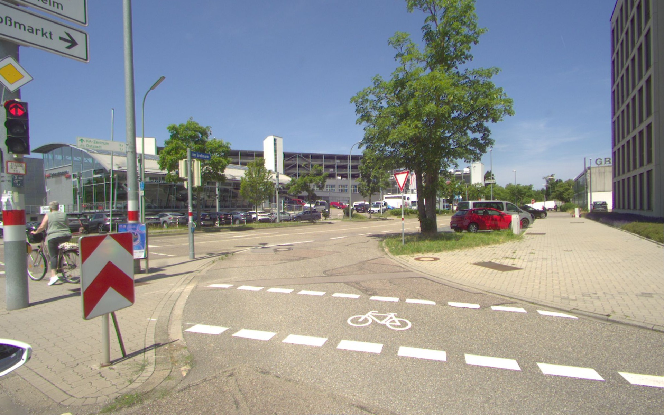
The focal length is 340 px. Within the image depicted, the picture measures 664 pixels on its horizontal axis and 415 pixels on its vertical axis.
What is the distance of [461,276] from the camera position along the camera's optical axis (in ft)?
26.5

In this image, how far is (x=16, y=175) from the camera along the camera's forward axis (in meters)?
59.7

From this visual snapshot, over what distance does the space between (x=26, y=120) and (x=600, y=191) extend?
2833 inches

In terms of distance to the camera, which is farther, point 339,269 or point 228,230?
point 228,230

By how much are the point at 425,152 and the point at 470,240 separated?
398 cm

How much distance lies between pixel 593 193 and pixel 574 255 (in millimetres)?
60452

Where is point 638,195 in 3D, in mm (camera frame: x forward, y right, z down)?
(30038, 27090, -1591)

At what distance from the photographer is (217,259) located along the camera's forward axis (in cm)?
1081

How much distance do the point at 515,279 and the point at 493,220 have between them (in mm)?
12933

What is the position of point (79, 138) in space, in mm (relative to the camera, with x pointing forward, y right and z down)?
(7844, -5840, -1673)

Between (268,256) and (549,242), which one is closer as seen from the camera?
(268,256)

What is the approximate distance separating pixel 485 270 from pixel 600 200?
63899 millimetres

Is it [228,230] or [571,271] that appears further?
[228,230]

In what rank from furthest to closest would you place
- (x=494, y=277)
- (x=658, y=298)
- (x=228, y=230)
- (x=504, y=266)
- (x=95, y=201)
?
(x=95, y=201)
(x=228, y=230)
(x=504, y=266)
(x=494, y=277)
(x=658, y=298)

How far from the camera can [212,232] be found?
78.0 feet

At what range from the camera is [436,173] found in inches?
616

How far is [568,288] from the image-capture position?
6709 mm

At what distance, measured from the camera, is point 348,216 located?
48514 mm

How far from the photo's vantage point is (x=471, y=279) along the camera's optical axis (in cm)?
775

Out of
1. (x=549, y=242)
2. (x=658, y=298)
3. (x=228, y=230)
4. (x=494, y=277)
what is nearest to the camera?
(x=658, y=298)

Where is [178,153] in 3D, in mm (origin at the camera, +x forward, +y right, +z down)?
(23003, -10451, -3921)

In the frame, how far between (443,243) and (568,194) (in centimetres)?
7734

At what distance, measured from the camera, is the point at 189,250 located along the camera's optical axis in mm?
13785
